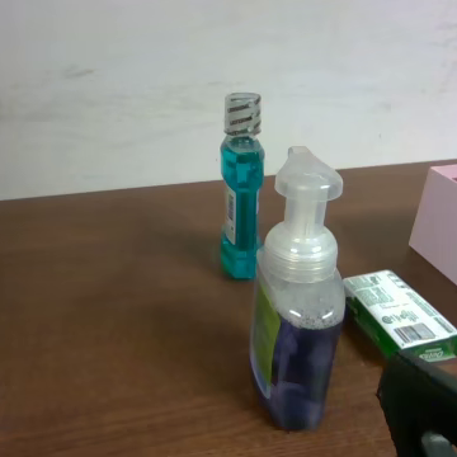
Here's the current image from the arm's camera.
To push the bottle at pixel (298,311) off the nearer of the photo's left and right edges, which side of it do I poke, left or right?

Left.

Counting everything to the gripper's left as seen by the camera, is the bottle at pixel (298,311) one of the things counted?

No.

